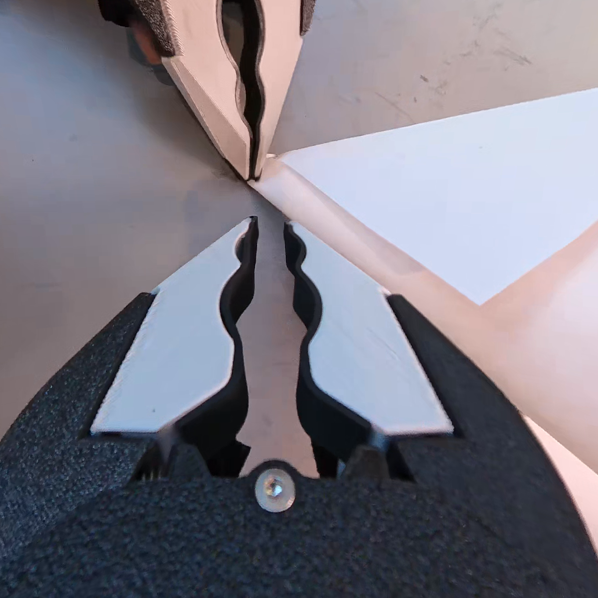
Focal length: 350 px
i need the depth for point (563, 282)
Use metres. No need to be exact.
About 0.23 m.

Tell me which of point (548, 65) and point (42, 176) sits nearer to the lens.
Point (42, 176).

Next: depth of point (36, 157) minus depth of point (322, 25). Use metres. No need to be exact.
About -0.04 m.

